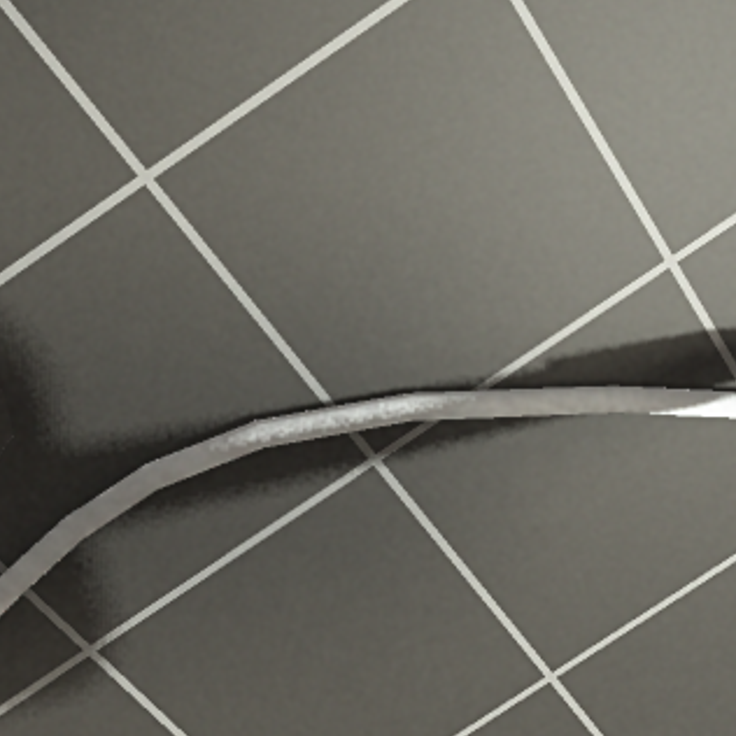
Operator: From this vantage point, how far off is the point at (108,366)?
Robot: 12.1 cm.
Operator: How far into the scene is the point at (697,296), counting from the camera?
Robot: 12.4 cm.
Operator: Give me the range from the camera to the point at (613,664).
Robot: 14.9 cm.
Operator: Give me the depth of the point at (513,15).
Robot: 10.7 cm.
Operator: Say how far the point at (108,366) is from the point at (613,664).
Robot: 8.9 cm.
Operator: What distance is the point at (425,5) from the camera at?
Robot: 10.5 cm.
Operator: Where along the depth axis is the point at (436,336), counting from the camera?
Robot: 12.3 cm.
Operator: Estimate the real-world distance between the point at (436,336) and the point at (513,15).
Robot: 4.2 cm.
